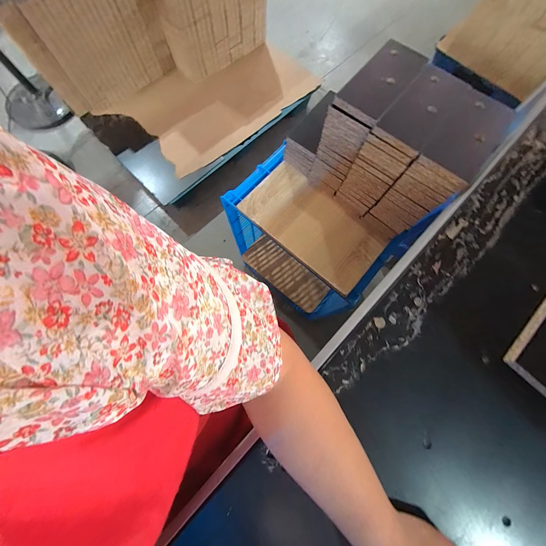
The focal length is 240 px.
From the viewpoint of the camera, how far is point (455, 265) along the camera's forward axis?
33.1cm

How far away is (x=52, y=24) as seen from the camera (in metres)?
1.072

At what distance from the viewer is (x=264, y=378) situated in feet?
0.628

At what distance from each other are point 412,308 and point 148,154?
1.543 metres

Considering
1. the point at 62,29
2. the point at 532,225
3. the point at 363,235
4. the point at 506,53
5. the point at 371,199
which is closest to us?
the point at 532,225

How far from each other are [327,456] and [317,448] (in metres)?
0.012

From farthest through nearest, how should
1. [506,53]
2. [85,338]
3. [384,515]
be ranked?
[506,53]
[384,515]
[85,338]

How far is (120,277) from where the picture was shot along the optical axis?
0.324ft

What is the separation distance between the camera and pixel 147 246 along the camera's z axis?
0.128 meters

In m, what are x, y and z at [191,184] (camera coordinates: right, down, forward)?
(-0.441, -0.482, 1.291)

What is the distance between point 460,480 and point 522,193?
50.2 centimetres

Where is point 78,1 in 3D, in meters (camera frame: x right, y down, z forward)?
(-0.866, -1.206, 1.055)

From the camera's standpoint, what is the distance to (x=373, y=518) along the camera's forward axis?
0.210 meters

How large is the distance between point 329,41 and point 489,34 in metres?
1.071

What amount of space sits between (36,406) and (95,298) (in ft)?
0.135

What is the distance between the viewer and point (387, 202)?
0.526 metres

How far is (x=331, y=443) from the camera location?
210 mm

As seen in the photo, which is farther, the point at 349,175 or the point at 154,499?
the point at 349,175

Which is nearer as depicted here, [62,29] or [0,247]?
[0,247]

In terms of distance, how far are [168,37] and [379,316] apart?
1.824 m

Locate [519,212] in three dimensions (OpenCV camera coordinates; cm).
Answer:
(44.4, -10.9, 42.6)

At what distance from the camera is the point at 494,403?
1.429 feet

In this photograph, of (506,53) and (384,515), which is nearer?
(384,515)
